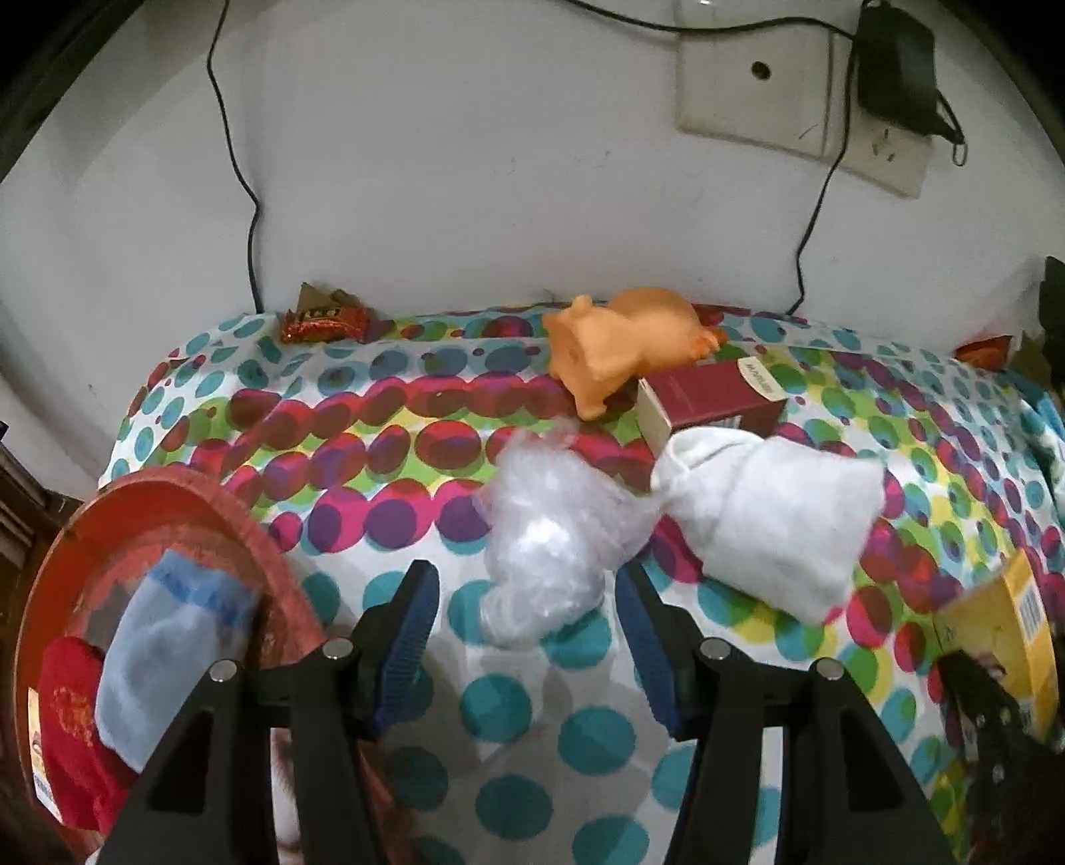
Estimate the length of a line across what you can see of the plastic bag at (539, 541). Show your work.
Actual span ≈ 5.7 cm
Opposite edges: (480, 621), (595, 468)
Apparent span = sqrt((595 - 480)^2 + (621 - 468)^2) = 191 px
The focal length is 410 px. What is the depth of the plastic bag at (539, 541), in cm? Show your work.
Distance from the camera = focal length * actual span / apparent span = 410 * 5.7 / 191 = 12.2 cm
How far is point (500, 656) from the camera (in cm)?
12.8
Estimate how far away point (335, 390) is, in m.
0.214
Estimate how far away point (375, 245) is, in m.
0.217
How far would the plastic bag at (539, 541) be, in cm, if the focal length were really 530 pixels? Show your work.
Distance from the camera = focal length * actual span / apparent span = 530 * 5.7 / 191 = 15.8 cm
